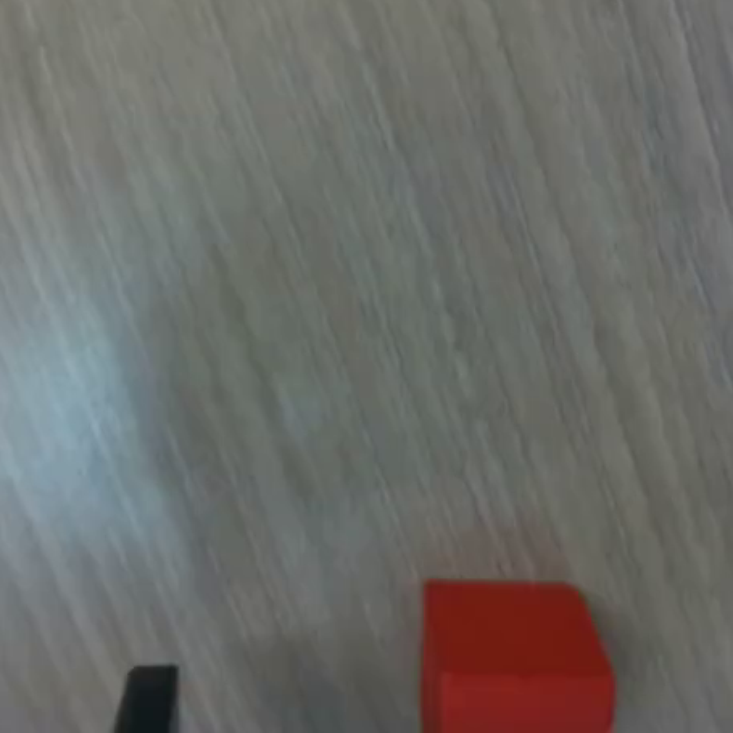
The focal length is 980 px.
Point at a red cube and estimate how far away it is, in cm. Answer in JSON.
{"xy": [516, 661], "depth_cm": 14.8}
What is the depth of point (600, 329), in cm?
15.4
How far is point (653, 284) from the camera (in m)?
0.151
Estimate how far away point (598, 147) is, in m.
0.146
